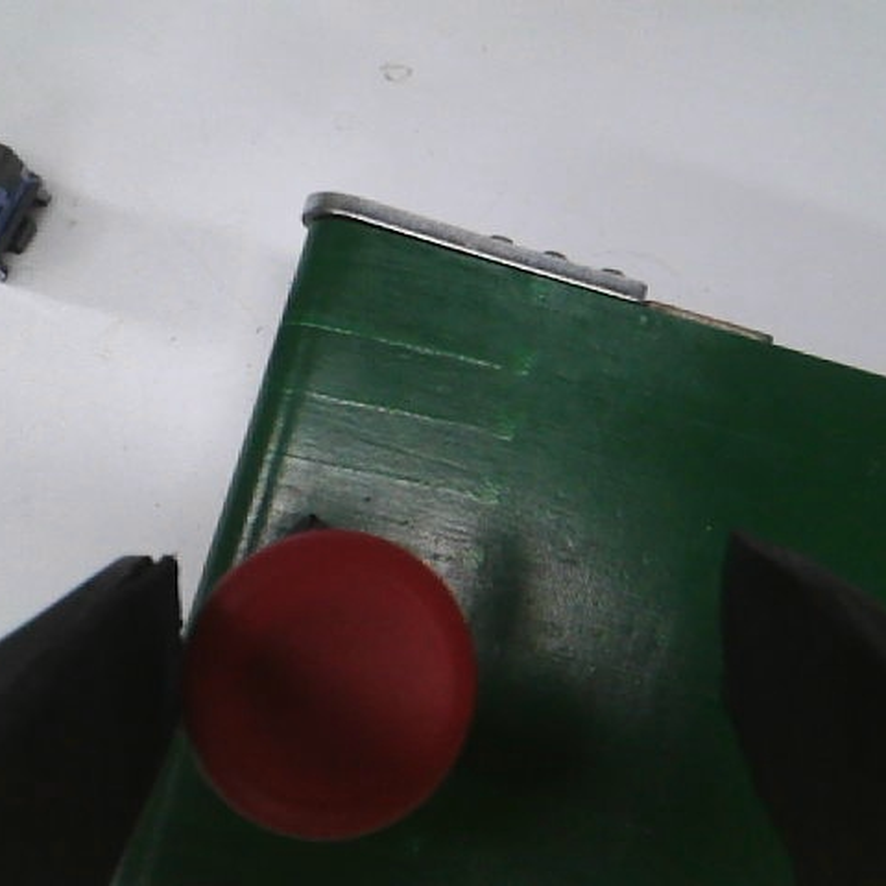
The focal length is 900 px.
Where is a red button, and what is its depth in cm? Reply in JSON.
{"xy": [331, 687], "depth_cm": 11.8}
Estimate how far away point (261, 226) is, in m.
0.274
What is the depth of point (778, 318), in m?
0.292
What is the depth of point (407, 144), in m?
0.285
